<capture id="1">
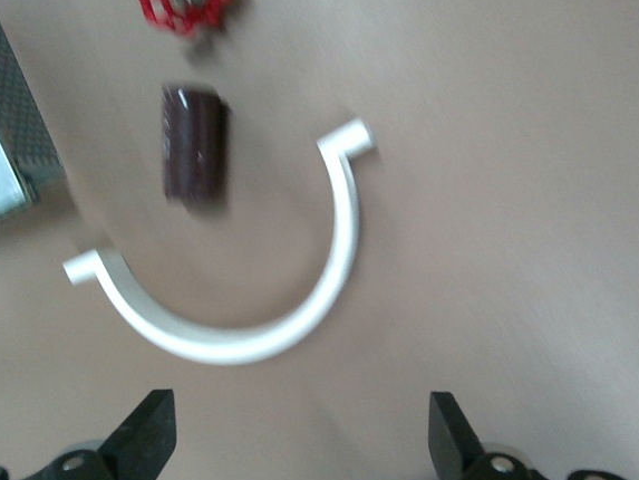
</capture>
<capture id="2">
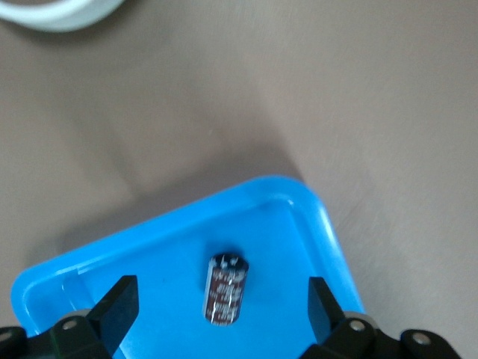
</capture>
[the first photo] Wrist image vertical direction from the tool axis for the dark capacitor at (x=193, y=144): Up.
